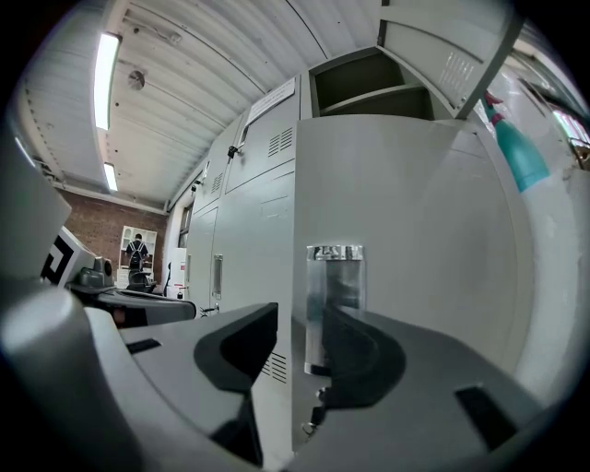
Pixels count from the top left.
Prompt: Which is closest to the camera between the surface at [241, 240] and the surface at [226, 153]?
Response: The surface at [241, 240] is closest.

Prompt: depth of the surface at [284, 125]
Response: It's about 28.2 cm away.

Prompt: how far is the surface at [225, 188] from the surface at [212, 135] in real life
Response: It's about 199.8 cm.

Prompt: Distance of the surface at [183, 177] from the lens?
Response: Around 234.8 cm.

Prompt: From where the camera is, is the surface at [225, 188] the more distant one compared to the surface at [212, 135]? (yes/no)
Response: no

Prompt: Tell me how far into the scene the surface at [265, 256] sits, measured from the camera.
Response: About 23.5 cm.

Prompt: How much is the distance from the surface at [183, 177] to the surface at [241, 240]?
Response: Around 336.6 cm, point to point.

